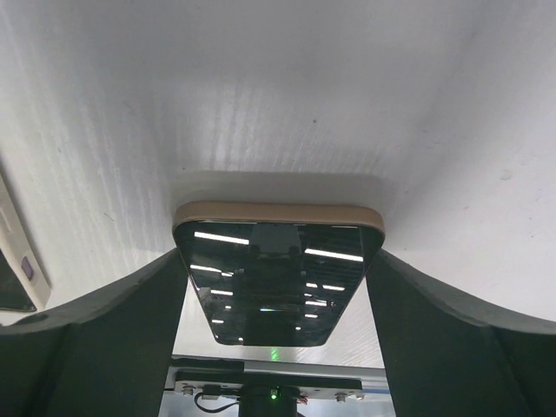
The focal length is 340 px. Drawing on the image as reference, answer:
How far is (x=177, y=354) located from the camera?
288 millimetres

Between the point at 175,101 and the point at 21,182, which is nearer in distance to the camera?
the point at 175,101

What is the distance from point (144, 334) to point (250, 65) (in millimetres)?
81

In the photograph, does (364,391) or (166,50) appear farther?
(364,391)

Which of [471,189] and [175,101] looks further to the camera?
[471,189]

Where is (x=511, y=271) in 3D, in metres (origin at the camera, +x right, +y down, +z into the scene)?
(0.114, 0.029, 0.165)

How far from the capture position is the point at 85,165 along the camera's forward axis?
10.8 centimetres

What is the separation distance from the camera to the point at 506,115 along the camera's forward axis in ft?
0.302

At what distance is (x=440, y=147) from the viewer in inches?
4.00

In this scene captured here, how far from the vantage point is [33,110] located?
0.300 ft

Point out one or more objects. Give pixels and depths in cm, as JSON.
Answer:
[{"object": "bare black phone", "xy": [274, 279], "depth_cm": 14.9}]

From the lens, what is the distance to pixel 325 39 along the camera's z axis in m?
0.076

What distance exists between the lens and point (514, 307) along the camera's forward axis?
0.202m

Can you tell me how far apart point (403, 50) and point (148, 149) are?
75mm

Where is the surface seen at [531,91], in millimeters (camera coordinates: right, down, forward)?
(65, -31, 86)

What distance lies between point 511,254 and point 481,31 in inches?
4.50

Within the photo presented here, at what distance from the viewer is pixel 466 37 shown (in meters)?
0.076
